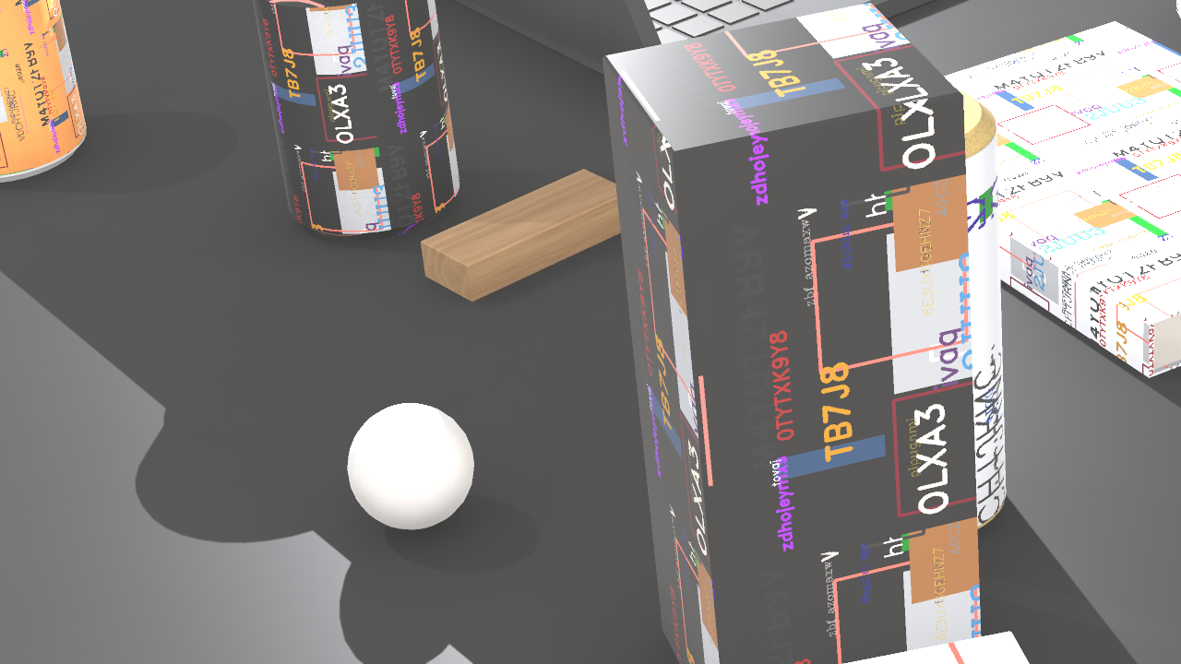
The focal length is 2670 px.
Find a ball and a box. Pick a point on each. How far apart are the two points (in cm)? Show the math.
Ball: at (411, 466), depth ≈ 82.1 cm
Box: at (801, 338), depth ≈ 67.3 cm
Difference across the image ≈ 11.5 cm
Depth difference = 82.1 − 67.3 = 14.8 cm
Total distance = √(difference across the image² + depth difference²) = √(11.5² + 14.8²) = 18.7 cm
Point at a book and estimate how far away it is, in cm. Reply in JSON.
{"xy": [1092, 185], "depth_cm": 95.8}
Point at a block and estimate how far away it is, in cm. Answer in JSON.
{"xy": [523, 235], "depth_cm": 98.0}
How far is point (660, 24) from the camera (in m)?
1.15
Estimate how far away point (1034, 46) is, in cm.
111.7
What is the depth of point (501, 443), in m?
0.89
